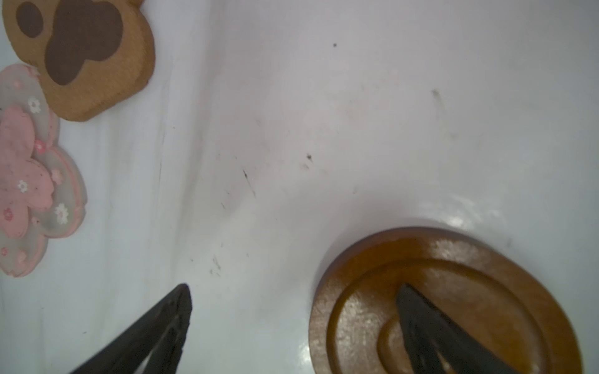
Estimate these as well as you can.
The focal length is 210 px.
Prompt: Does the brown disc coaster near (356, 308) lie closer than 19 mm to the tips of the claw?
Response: no

